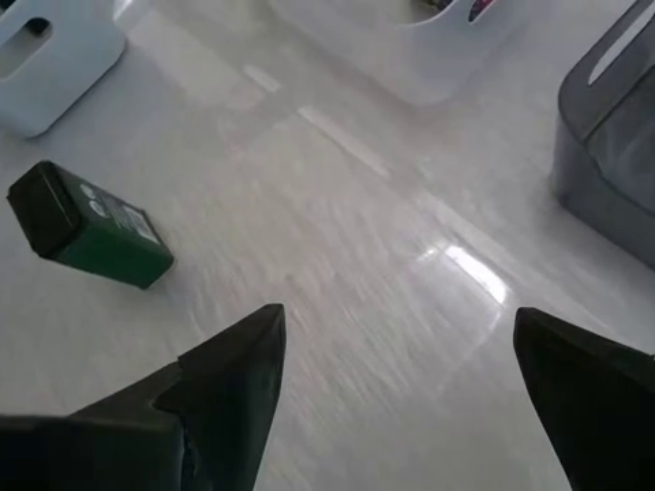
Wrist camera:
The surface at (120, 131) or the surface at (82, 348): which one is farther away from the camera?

the surface at (120, 131)

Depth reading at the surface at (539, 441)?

0.214 m

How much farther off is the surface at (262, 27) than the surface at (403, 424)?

0.124 m

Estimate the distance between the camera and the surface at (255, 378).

0.085 m

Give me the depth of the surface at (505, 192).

0.259 m

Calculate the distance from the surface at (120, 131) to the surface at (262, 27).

0.142 m

